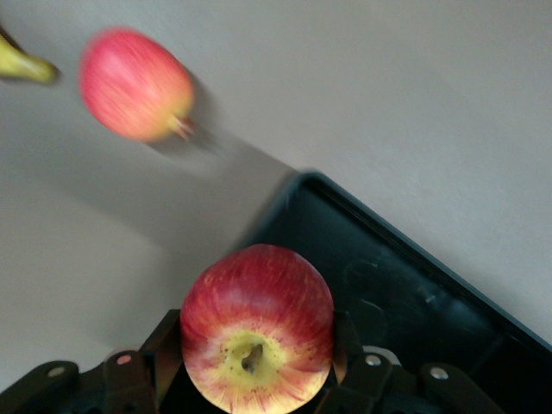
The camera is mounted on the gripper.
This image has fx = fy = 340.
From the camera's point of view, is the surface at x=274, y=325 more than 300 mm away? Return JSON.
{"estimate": false}

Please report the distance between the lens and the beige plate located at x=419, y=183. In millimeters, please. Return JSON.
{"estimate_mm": null}

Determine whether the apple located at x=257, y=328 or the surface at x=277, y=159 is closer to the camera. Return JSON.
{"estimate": "apple located at x=257, y=328"}

